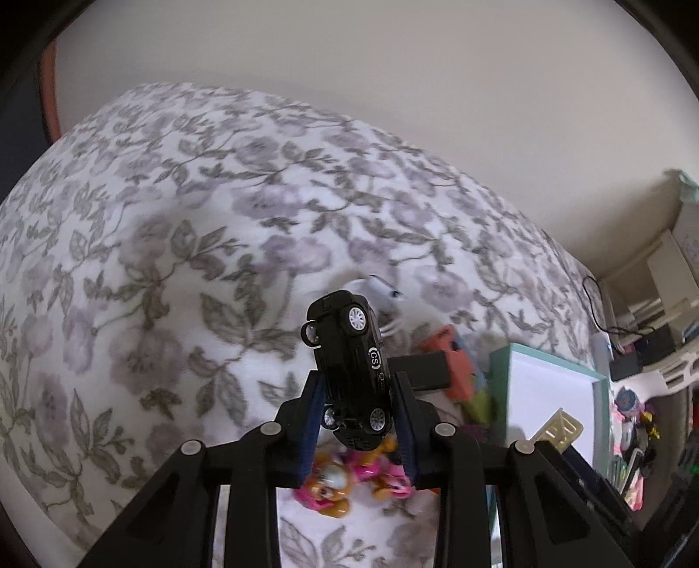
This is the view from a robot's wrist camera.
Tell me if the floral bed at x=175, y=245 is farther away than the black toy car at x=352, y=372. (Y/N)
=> Y.
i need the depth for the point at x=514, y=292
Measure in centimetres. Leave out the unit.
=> 31.2
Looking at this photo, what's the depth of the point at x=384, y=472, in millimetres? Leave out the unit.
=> 152
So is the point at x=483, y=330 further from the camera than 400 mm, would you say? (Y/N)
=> N.
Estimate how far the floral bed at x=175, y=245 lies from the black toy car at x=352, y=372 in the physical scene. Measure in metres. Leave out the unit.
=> 0.205
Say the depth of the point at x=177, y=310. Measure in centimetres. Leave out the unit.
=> 18.2
